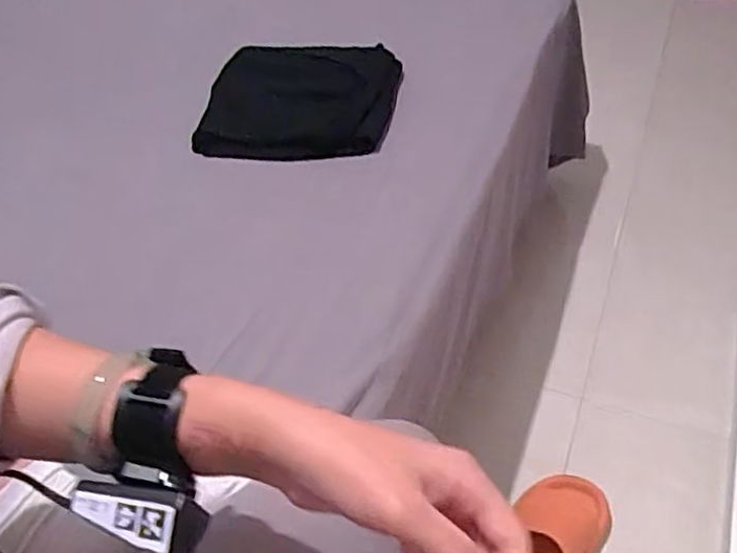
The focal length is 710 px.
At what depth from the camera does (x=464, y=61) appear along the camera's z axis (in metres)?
1.437

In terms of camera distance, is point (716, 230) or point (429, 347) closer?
point (429, 347)

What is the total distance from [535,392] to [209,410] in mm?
891

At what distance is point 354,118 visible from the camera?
92.0cm

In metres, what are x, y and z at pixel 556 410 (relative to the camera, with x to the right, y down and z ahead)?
(0.310, 0.221, 1.187)

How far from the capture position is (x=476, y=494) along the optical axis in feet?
1.126

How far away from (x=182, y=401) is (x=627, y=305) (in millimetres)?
1186

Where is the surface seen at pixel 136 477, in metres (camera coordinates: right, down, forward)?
(-0.123, 0.106, 0.373)

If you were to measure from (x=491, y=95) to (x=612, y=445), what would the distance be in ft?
2.365

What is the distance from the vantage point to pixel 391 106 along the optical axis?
92.4 cm

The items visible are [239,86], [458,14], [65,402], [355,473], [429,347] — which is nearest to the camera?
[355,473]

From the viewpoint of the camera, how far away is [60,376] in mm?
387

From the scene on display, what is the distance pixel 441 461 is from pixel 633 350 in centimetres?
105.2

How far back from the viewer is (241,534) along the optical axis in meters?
0.462

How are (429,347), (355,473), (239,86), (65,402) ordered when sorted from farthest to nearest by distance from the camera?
(429,347) → (239,86) → (65,402) → (355,473)

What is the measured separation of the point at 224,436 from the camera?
357 mm

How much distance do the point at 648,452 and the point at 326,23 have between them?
1.061 m

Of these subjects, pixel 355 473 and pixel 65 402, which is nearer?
pixel 355 473

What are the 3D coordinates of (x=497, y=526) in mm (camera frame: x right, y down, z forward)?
(61, 119, 341)

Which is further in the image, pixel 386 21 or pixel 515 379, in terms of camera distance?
pixel 386 21

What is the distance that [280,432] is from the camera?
350 mm

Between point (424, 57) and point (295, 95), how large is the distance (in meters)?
0.558

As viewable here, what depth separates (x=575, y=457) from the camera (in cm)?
118.6
